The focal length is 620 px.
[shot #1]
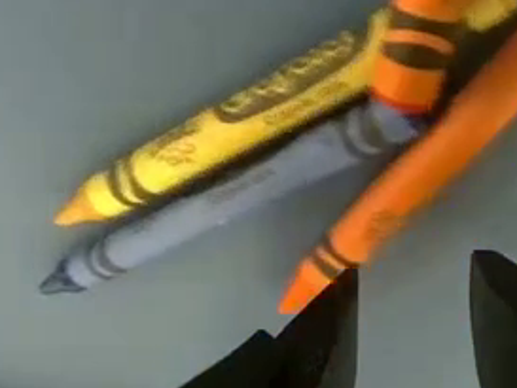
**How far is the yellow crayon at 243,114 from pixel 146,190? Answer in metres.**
~0.025 m

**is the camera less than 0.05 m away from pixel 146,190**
no

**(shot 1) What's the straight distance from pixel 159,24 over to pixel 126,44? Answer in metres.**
~0.007 m

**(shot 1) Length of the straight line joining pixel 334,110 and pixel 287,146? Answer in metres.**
~0.011 m

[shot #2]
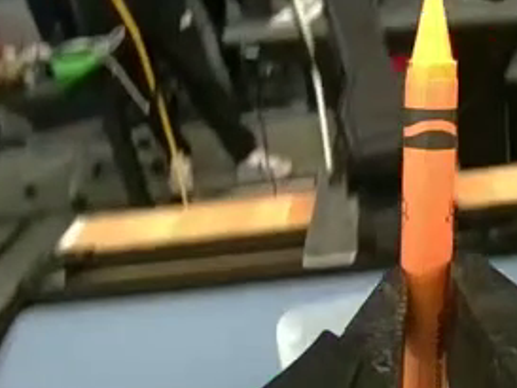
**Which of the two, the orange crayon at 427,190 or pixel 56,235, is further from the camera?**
pixel 56,235

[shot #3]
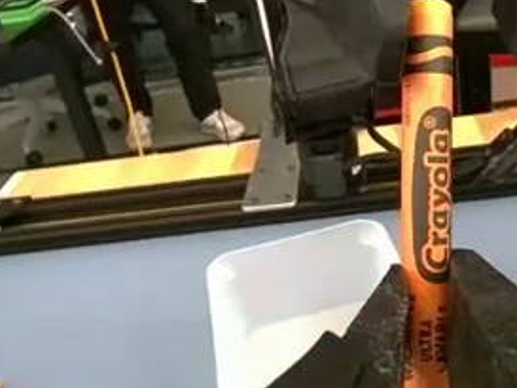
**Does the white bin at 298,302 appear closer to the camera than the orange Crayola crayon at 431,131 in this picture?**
no

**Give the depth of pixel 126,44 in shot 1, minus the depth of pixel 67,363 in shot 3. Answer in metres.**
-0.375 m

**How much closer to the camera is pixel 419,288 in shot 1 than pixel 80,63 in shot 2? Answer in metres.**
1.829 m

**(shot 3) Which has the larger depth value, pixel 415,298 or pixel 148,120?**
pixel 148,120

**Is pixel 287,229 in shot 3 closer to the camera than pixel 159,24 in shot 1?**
no

